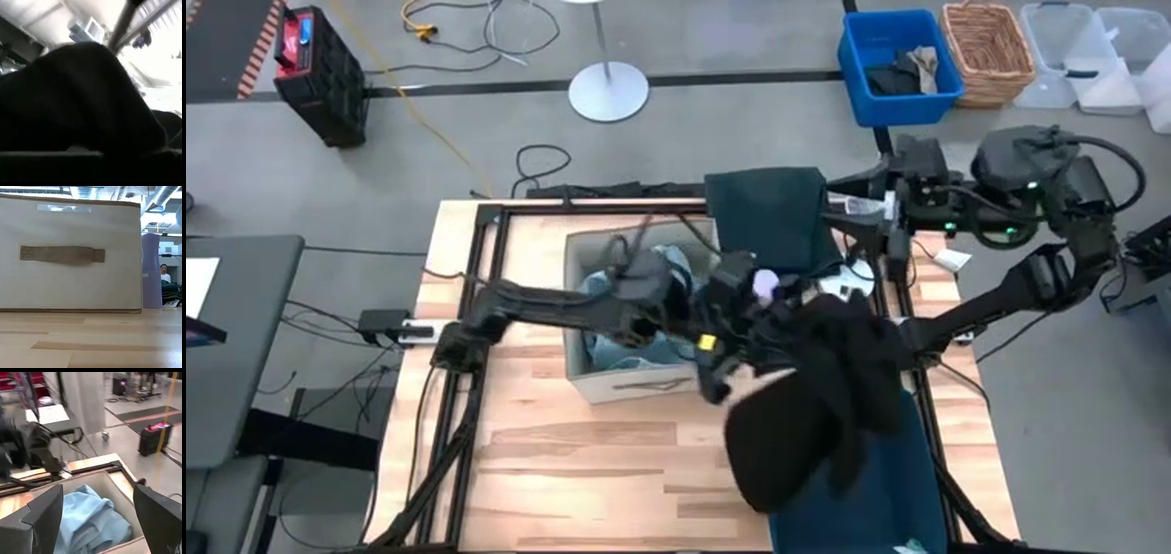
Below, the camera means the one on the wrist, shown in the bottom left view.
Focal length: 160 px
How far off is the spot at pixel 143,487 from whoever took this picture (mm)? 100 mm.
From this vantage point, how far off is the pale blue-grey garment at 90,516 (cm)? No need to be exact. 44 cm.
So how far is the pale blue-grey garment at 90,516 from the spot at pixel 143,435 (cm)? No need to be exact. 208 cm.
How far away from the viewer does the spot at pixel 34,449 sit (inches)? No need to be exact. 22 in.
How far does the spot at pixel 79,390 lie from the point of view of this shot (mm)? 2160 mm.
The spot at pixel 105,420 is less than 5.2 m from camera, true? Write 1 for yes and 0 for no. 1
